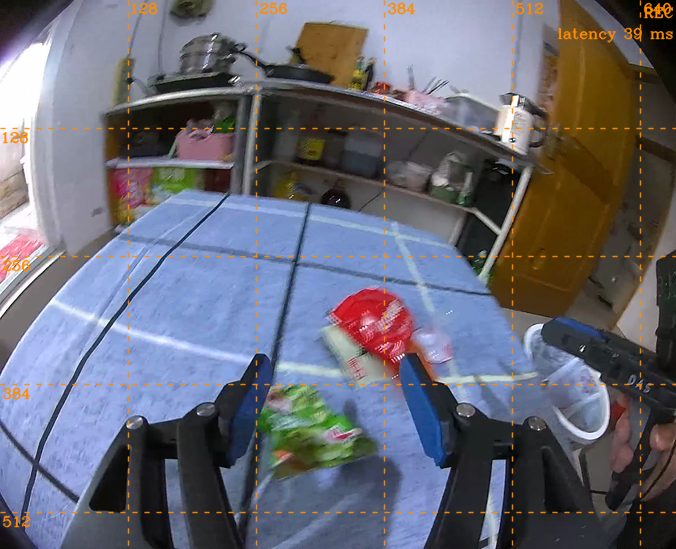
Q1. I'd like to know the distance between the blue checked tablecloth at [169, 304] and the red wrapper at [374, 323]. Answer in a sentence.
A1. The vector from the blue checked tablecloth at [169, 304] to the red wrapper at [374, 323] has a length of 19.4cm.

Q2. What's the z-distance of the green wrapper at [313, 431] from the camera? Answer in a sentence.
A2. The green wrapper at [313, 431] is at a depth of 13.0cm.

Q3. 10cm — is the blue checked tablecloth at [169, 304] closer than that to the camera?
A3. No.

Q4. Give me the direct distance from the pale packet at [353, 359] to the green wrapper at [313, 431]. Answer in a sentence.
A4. The distance of the pale packet at [353, 359] from the green wrapper at [313, 431] is about 7.9cm.

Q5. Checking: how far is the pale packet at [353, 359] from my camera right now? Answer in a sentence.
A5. Measured from the camera, the pale packet at [353, 359] is 20.0cm away.

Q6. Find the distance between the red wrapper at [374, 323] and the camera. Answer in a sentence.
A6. The red wrapper at [374, 323] lies at roughly 21.7cm from the camera.

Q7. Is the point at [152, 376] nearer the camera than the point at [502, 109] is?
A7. Yes.

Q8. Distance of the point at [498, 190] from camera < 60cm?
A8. No.

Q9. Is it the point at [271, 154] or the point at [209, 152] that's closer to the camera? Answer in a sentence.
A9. Between the point at [271, 154] and the point at [209, 152], the one more in the foreground is the point at [209, 152].

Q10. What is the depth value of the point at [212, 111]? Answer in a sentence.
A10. The distance from the camera to the point at [212, 111] comes out to 72.2cm.

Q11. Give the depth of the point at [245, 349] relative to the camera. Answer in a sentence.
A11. The depth of the point at [245, 349] is 20.0cm.

